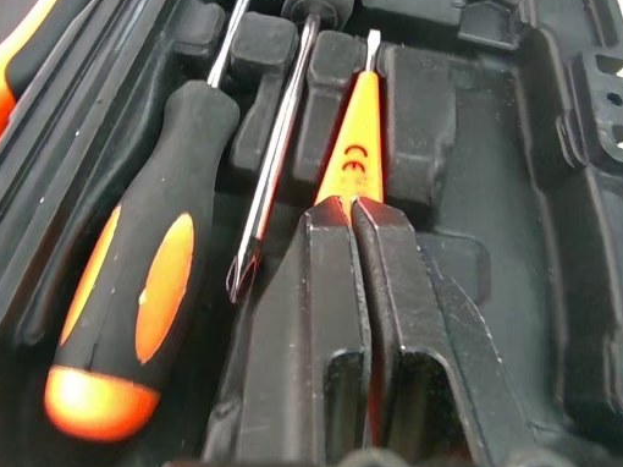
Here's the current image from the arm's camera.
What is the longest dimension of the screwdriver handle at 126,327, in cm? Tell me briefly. My estimate is 8.1 cm.
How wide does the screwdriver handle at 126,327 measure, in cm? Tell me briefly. roughly 2.2 cm
